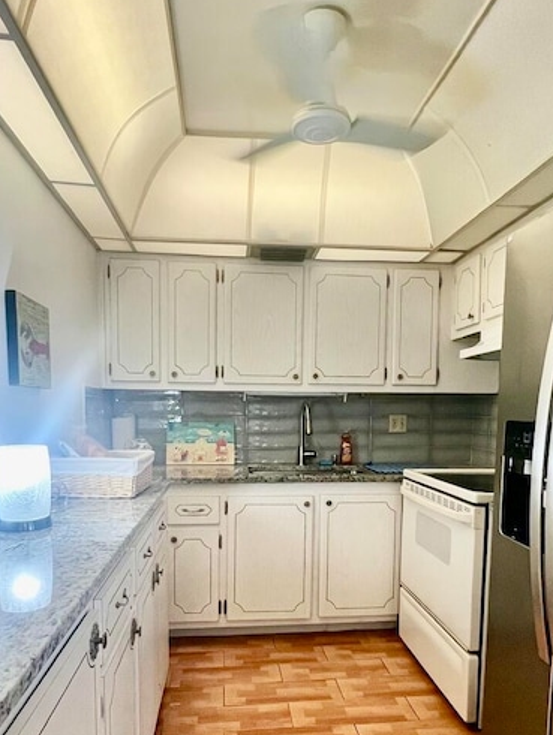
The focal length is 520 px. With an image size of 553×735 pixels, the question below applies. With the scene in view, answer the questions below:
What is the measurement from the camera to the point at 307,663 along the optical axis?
7.83 ft

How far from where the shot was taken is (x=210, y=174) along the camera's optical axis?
2641mm

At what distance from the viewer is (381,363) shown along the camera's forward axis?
3092 mm

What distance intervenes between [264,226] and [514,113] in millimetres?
1229

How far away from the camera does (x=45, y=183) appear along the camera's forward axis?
2.16 meters

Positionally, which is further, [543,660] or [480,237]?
[480,237]

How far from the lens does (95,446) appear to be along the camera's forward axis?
6.89ft

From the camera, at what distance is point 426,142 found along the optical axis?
247 cm

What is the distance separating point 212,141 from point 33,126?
3.02ft

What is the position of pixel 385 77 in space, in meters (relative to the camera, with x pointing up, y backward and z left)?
(1.00, -2.05, -0.39)

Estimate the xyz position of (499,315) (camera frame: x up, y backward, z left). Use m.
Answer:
(0.22, -2.55, -1.07)

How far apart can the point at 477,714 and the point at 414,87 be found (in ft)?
7.92

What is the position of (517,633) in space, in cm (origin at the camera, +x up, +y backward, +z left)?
(-75, -135, -67)

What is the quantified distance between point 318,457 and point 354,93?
192 cm

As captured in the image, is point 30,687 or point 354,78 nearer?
point 30,687

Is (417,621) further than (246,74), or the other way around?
(417,621)

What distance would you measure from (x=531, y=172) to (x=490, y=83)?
34 cm

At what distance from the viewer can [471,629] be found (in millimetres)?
1915

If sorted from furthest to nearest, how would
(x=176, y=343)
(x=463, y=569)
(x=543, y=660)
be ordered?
(x=176, y=343) > (x=463, y=569) > (x=543, y=660)

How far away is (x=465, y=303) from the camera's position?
9.75ft

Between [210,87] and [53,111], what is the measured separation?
2.27ft

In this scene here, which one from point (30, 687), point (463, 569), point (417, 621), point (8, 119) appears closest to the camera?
point (30, 687)

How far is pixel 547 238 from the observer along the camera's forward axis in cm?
137
